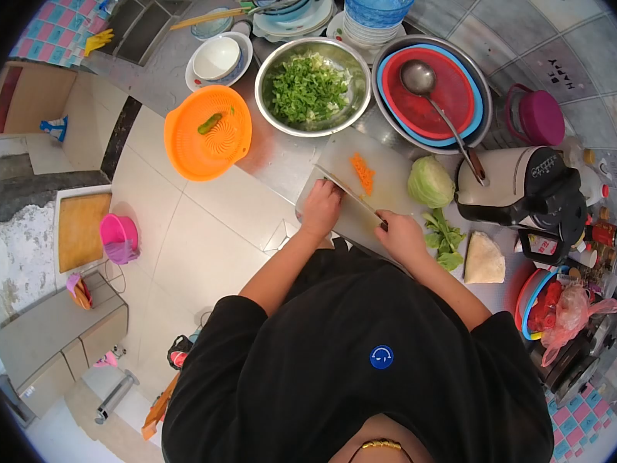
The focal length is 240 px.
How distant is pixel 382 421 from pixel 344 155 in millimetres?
518

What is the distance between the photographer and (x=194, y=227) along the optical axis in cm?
152.2

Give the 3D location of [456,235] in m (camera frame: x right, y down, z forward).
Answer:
(0.385, 0.011, 0.533)

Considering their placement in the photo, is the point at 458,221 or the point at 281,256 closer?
the point at 281,256

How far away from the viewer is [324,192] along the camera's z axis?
1.589 feet

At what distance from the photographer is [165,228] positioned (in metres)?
1.537

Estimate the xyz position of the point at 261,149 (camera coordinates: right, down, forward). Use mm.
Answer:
(-124, -211, 576)

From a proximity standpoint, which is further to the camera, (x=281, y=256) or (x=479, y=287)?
(x=479, y=287)

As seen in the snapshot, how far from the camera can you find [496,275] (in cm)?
54.9

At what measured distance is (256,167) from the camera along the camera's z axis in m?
0.589

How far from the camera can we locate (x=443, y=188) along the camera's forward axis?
44.7cm

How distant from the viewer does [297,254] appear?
462 millimetres

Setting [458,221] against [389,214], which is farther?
[458,221]

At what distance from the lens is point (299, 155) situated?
561 mm

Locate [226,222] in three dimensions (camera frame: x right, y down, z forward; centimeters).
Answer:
(-54.1, -5.9, 150.0)

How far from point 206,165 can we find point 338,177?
318 millimetres

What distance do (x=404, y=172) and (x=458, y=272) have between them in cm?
32.7

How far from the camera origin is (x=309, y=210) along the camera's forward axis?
489 millimetres

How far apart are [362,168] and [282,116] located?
0.748 ft

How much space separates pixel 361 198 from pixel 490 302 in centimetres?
56.1

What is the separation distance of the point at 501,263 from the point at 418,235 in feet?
1.370
